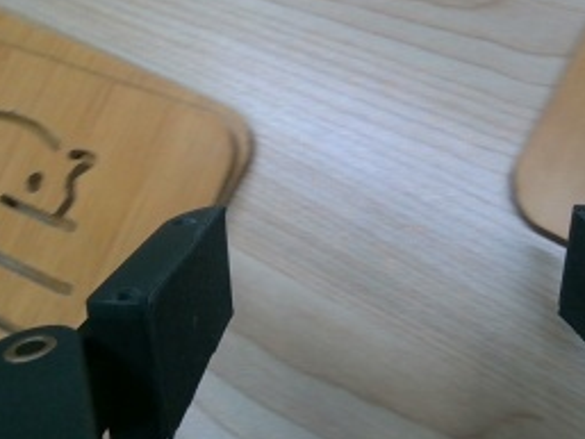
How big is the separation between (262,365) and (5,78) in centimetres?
11.9

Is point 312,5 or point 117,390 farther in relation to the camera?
point 312,5

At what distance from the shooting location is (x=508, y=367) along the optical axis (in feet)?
0.356

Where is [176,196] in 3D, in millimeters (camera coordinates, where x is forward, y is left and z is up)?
(135, 30, 6)

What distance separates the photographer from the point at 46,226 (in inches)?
5.72

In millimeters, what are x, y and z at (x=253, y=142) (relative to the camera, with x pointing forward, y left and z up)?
(140, 10, 22)

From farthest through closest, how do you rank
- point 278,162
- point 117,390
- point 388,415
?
point 278,162 → point 388,415 → point 117,390

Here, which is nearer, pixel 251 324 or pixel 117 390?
pixel 117 390

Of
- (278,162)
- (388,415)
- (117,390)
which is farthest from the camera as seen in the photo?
(278,162)

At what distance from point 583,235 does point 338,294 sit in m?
0.060

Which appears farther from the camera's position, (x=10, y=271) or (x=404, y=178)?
(x=10, y=271)

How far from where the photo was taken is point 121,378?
7.1 centimetres

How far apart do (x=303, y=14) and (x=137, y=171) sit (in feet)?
0.215

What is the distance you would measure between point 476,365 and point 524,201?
4.1cm

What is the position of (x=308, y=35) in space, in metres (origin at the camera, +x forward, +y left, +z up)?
(0.143, -0.005, 0.054)

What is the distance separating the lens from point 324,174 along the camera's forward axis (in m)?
0.132

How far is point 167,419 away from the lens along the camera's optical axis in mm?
72

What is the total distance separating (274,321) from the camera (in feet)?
0.418

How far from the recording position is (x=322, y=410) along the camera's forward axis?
4.70 inches

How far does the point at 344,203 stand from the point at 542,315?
5.5cm

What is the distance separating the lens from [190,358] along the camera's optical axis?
8.0 cm

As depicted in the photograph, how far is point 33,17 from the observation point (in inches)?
6.92

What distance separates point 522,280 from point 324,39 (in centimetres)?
8.5
